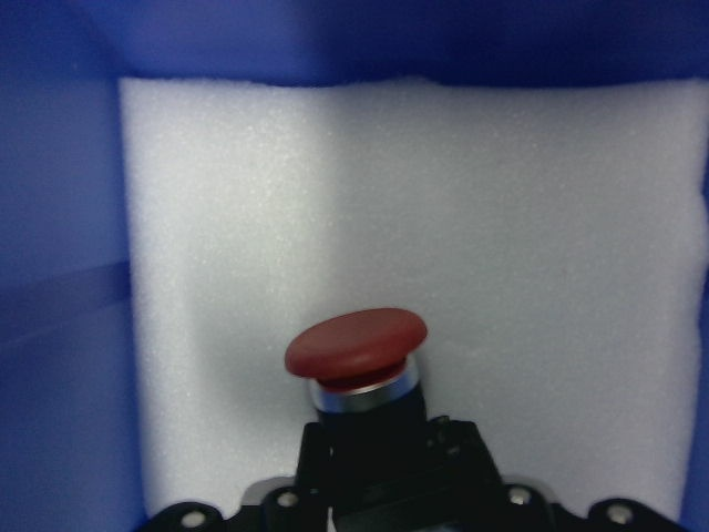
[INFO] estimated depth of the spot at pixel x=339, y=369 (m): 0.15
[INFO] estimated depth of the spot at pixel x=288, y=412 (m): 0.18
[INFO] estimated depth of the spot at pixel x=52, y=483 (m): 0.14
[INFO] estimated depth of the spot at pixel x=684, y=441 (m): 0.18
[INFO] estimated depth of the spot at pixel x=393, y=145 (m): 0.16
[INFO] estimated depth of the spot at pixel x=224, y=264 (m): 0.17
